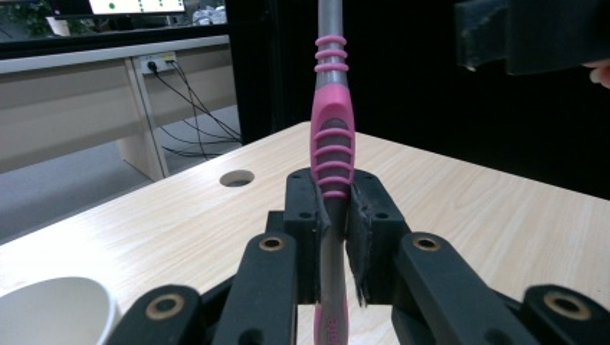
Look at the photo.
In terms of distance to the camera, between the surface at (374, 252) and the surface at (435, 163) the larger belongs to the surface at (435, 163).
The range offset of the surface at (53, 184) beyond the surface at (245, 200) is 132.3 centimeters.
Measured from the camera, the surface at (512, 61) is 9.3 centimeters away.
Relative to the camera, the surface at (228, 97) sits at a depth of 171.2 centimeters.
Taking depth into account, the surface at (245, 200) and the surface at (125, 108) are 128.3 centimeters apart.
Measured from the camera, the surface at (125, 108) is 139.8 centimeters away.
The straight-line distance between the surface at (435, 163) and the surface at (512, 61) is 38.8 centimeters.
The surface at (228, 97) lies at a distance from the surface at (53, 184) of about 108.4 centimeters.
